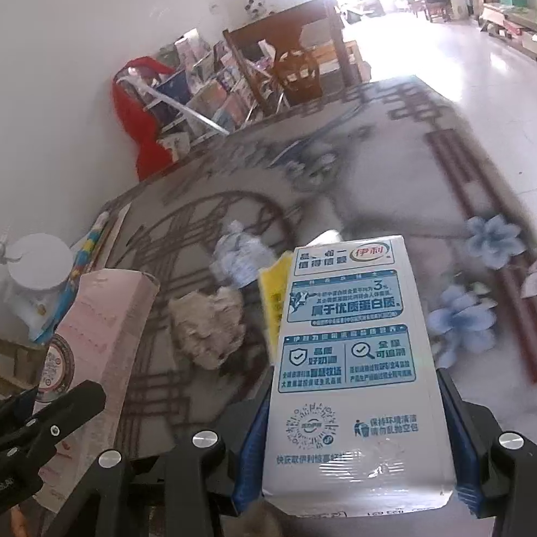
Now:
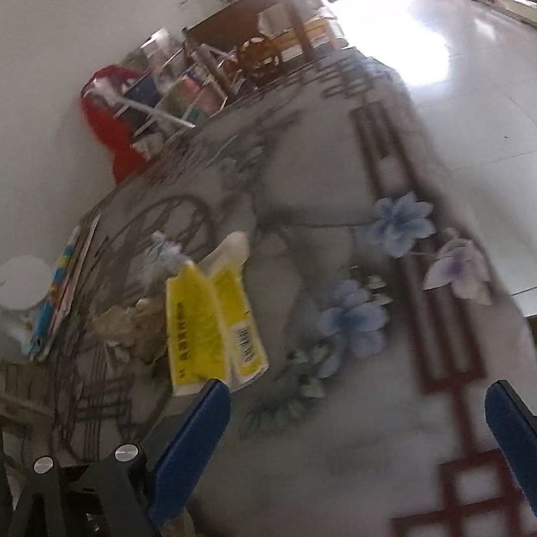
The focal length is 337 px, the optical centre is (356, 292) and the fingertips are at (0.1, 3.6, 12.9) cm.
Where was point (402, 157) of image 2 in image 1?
[485, 182]
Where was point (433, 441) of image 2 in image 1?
out of view
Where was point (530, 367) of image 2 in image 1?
out of view
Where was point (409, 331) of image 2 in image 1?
[515, 331]
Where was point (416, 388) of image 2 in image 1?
[526, 377]
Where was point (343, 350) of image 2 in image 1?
[457, 346]
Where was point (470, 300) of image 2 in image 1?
out of view
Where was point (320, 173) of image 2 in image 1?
[406, 187]
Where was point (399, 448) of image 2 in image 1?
[515, 427]
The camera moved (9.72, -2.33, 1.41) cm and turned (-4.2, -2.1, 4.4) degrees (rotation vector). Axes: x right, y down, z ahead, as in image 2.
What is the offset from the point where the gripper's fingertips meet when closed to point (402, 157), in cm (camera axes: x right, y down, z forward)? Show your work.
In image 1: (485, 182)
Lens distortion: too large to triangulate
Estimated depth ≈ 30.4 cm
Right of the camera ≈ 4.4 cm
Down from the camera ≈ -13.1 cm
Offset = (right, down, depth) - fingertips = (4.4, -13.1, 30.4) - (0.1, 3.6, 12.9) = (4.3, -16.7, 17.5) cm
Would closing now pinch that exact spot? no
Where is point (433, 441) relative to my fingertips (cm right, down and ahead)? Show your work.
In image 1: out of view, so can't triangulate
Estimated depth ≈ 18.0 cm
Right of the camera ≈ 4.5 cm
Down from the camera ≈ 8.8 cm
Offset = (right, down, depth) - fingertips = (4.5, 8.8, 18.0) - (0.1, 3.6, 12.9) = (4.4, 5.2, 5.1) cm
Would closing now pinch that exact spot? no
